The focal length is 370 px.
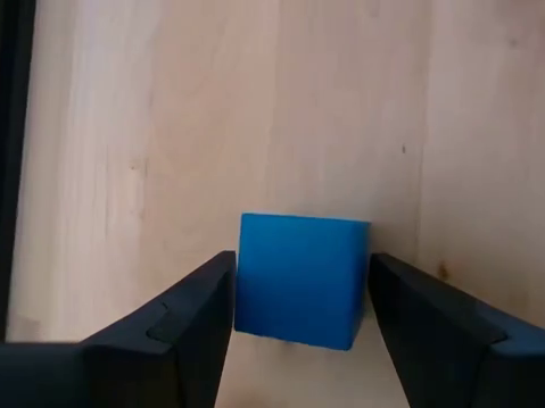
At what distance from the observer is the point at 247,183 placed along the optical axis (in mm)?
117

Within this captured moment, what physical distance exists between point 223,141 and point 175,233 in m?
0.035

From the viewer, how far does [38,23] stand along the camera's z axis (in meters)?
0.150

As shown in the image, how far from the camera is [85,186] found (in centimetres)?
13.8

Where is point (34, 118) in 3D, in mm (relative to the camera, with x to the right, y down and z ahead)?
(-96, -34, 148)

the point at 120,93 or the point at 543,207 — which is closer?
the point at 543,207

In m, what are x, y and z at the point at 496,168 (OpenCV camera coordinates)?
(0.058, -0.009, 0.095)

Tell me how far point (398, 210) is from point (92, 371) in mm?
87

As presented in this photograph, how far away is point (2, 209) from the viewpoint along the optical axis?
14.7 cm

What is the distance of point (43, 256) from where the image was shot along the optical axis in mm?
144

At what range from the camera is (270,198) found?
0.377 ft

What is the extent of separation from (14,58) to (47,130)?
0.112 ft

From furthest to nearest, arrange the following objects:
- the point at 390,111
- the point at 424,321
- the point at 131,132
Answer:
the point at 131,132
the point at 390,111
the point at 424,321

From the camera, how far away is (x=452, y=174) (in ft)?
0.323

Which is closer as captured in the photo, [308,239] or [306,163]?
[308,239]

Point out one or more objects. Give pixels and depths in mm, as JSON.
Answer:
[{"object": "blue cube", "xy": [303, 277], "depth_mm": 89}]

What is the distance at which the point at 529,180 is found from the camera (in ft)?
0.303

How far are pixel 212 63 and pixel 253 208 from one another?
0.167 ft
